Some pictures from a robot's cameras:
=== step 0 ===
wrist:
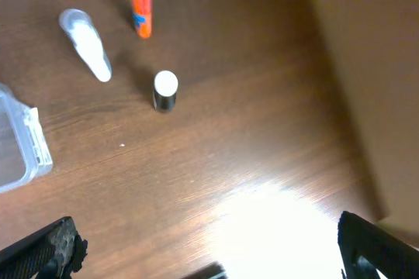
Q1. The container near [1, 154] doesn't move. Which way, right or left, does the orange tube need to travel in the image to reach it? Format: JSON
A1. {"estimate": "left"}

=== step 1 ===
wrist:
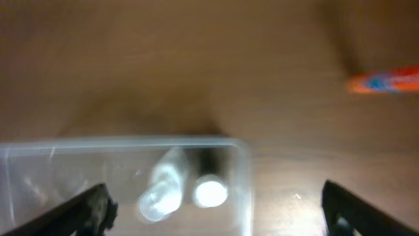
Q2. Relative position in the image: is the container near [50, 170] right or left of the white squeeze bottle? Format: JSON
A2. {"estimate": "left"}

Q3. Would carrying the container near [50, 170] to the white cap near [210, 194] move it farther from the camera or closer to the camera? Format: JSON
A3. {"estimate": "closer"}

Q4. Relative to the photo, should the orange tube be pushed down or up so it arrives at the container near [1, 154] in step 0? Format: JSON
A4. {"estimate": "down"}

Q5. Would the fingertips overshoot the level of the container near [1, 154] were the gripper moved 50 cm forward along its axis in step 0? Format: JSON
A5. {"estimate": true}

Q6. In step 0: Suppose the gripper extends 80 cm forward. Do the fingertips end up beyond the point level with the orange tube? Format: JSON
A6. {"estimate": true}

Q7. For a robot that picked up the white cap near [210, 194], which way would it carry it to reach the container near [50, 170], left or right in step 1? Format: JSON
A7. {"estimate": "left"}

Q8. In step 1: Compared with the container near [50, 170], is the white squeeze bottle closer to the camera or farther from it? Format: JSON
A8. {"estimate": "closer"}

